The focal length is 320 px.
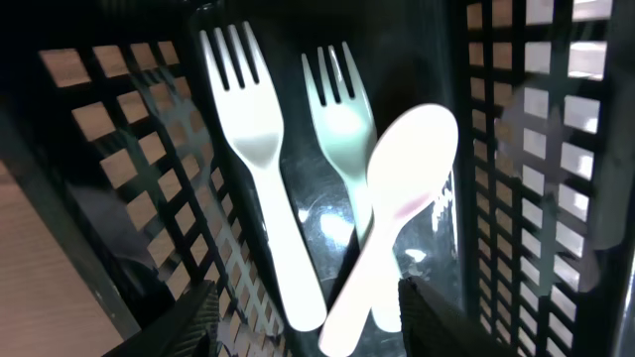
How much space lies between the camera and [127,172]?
88mm

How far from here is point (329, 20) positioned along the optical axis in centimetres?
12.5

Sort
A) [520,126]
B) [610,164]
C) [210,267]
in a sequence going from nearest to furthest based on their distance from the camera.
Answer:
[610,164]
[520,126]
[210,267]

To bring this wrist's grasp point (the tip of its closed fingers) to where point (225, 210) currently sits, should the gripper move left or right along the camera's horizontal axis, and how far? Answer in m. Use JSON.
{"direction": "left", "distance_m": 0.039}

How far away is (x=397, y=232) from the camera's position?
6.07 inches

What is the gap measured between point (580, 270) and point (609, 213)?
0.02m

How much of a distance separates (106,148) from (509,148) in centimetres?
11.9

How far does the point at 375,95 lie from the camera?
138 millimetres

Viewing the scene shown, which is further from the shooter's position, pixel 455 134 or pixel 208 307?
pixel 455 134

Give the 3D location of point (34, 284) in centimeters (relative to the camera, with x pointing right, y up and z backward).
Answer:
(-16.4, -6.0, -18.3)

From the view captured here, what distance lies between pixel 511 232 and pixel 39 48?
0.15 metres

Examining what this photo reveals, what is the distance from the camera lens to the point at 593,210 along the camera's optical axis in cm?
7.7

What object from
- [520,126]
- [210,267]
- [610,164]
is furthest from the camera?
[210,267]

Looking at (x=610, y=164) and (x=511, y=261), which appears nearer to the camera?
(x=610, y=164)

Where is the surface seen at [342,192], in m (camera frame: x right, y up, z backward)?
(0.011, -0.007, -0.156)

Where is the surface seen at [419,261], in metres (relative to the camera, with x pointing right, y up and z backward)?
(0.053, -0.044, -0.174)

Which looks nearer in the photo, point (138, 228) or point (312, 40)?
point (138, 228)

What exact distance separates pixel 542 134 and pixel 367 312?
0.14 meters

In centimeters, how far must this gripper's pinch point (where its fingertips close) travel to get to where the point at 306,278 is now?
8.0

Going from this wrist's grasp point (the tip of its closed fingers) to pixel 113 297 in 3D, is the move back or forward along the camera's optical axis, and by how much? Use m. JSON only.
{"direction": "back", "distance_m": 0.017}

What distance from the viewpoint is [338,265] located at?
17.3 cm

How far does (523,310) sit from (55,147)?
157 millimetres

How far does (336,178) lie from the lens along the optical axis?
153mm

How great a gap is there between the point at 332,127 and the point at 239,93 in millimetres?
42

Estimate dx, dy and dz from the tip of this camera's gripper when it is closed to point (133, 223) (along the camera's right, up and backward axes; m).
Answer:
(-0.049, 0.022, 0.009)

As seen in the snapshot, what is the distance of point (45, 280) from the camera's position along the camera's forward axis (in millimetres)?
182

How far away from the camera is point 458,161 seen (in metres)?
0.15
